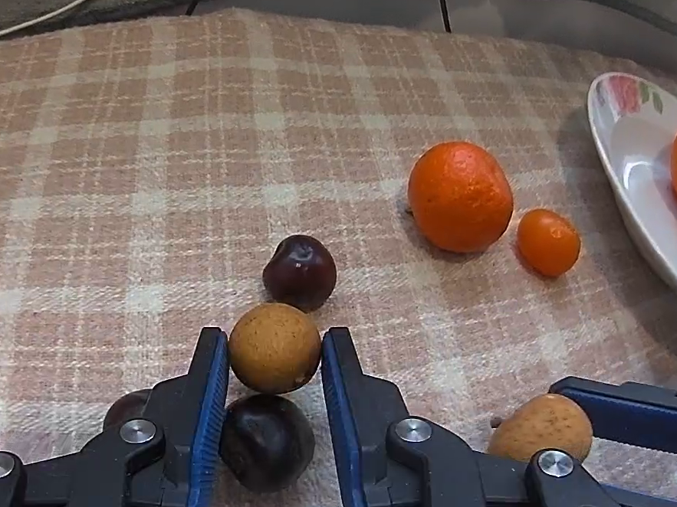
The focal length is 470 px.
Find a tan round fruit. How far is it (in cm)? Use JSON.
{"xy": [274, 347], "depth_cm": 11.6}
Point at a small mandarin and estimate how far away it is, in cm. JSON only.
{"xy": [547, 240], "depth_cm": 16.0}
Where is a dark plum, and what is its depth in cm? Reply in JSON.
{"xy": [267, 442], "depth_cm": 11.0}
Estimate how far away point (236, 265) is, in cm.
15.9
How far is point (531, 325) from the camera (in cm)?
15.7
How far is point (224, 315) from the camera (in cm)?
14.8
